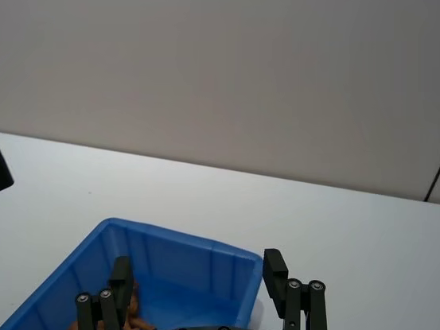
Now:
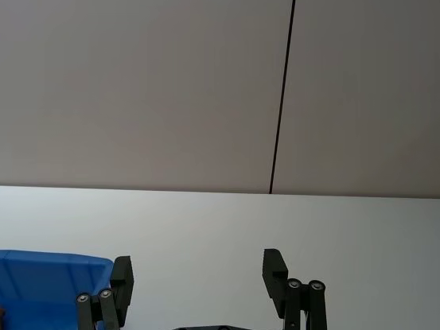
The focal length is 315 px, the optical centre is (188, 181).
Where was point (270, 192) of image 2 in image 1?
[425, 199]
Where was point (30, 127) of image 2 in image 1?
[161, 98]
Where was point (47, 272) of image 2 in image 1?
[186, 255]
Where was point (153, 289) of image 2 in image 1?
hidden
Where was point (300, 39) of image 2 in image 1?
out of view
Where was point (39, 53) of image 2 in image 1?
[184, 19]
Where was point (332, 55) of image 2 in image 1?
out of view
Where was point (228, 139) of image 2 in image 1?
[387, 130]
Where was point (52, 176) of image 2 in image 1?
[174, 150]
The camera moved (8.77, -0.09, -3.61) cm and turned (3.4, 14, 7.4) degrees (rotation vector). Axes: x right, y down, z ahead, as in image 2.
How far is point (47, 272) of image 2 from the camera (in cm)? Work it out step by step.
Match in image 1: (186, 255)
Lens distortion: small
Corrected for the turn = (186, 255) rotated by (-3.4, -14, -7.4) degrees = (118, 282)
Parallax in x = 118 - 47 = 71 px
Pixels from centre = 118 - 188 = -70 px
Depth = (focal length * move right - pixels from centre * move ahead) / parallax = (315 * 8.77 - (-70) * (-3.61)) / 71 = (2762.55 - 252.7) / 71 = 2509.85 / 71 = 35.4 cm
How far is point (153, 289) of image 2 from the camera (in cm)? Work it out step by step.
Match in image 1: hidden, so can't triangulate
Estimated depth ~ 39.2 cm
